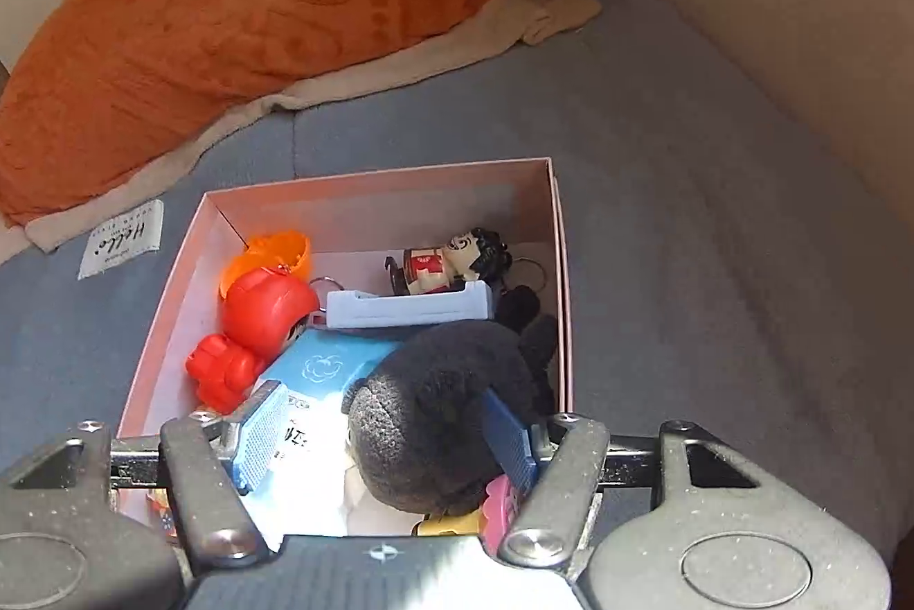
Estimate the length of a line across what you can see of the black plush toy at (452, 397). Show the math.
True span ≈ 7.7 cm
Edges: (376, 499), (505, 327)
Span in the image = √((505 - 376)² + (499 - 327)²) = 215 px
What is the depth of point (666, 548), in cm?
5.0
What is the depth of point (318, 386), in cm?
20.7
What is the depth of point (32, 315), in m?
0.378
